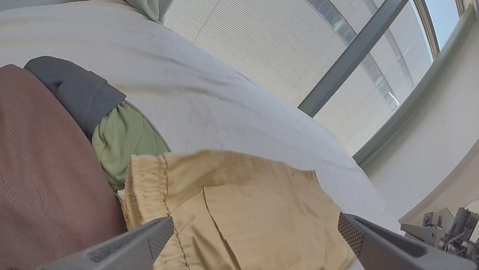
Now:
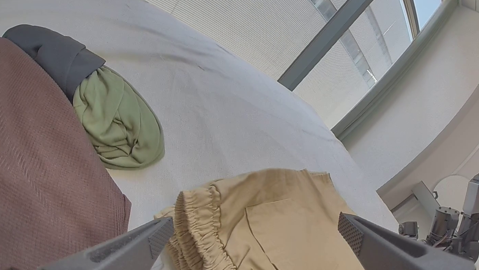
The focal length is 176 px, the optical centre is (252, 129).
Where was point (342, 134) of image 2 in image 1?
[364, 161]
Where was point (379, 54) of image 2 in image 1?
[400, 75]
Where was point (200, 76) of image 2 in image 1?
[219, 107]
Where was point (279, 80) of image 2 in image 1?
[300, 106]
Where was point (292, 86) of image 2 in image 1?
[313, 112]
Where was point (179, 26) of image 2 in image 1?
[201, 54]
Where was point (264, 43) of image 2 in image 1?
[284, 69]
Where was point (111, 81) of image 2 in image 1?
[130, 119]
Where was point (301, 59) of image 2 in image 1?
[322, 84]
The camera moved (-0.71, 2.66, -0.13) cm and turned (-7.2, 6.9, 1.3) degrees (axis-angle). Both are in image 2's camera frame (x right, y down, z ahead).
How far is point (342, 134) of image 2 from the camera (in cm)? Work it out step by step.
Match in image 1: (364, 161)
Lens distortion: too large to triangulate
Depth by eye ~ 198.0 cm
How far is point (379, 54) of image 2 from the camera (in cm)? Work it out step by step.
Match in image 1: (400, 75)
Lens distortion: too large to triangulate
Depth by eye ~ 152.1 cm
